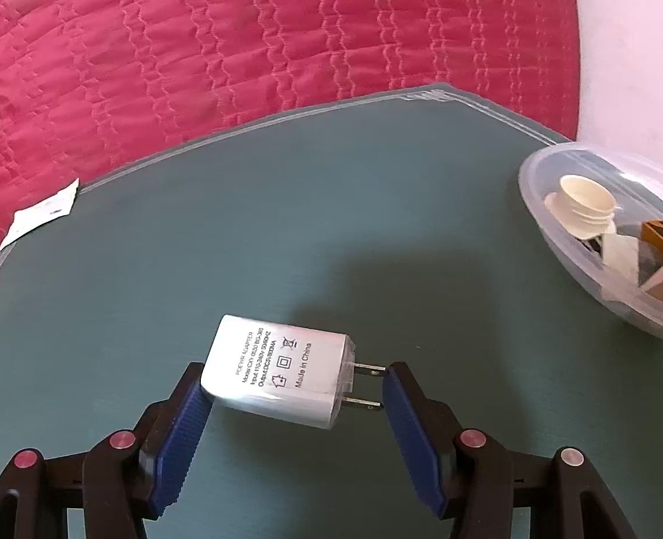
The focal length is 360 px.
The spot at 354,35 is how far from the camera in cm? 50.3
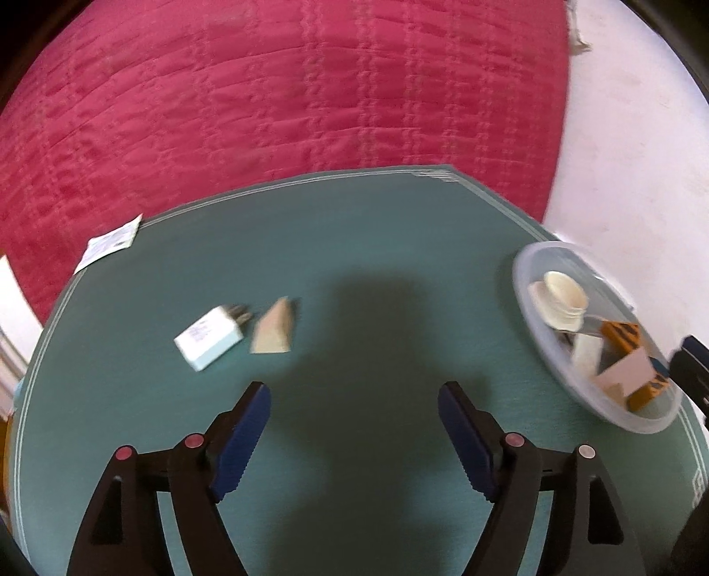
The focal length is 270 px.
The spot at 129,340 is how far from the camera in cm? 19.3
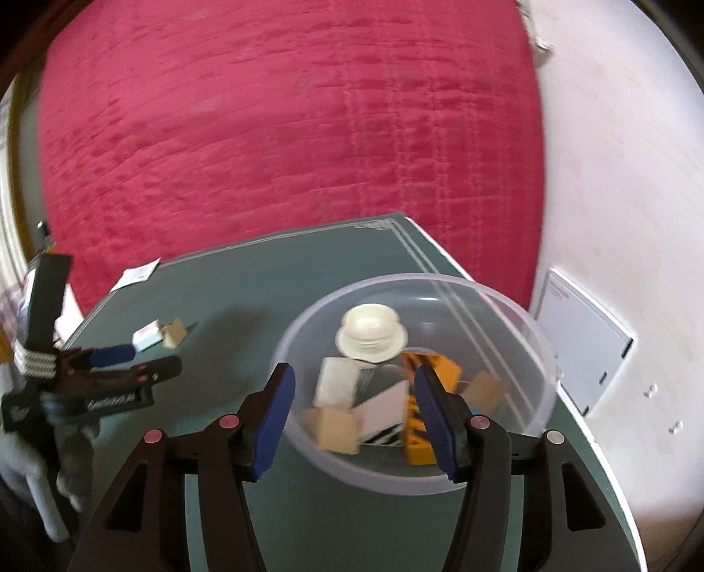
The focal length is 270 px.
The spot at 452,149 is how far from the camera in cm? 57.5
